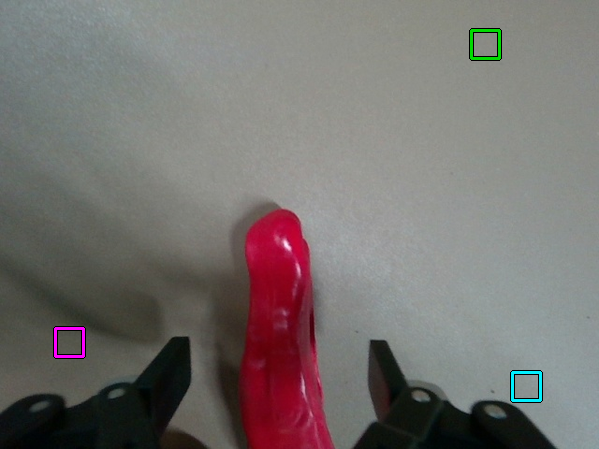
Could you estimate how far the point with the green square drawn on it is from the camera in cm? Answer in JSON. {"value_cm": 17.9}
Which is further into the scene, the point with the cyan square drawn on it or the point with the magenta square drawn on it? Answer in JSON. {"value": "point with the cyan square drawn on it"}
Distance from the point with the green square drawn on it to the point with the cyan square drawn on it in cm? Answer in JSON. {"value_cm": 20.1}
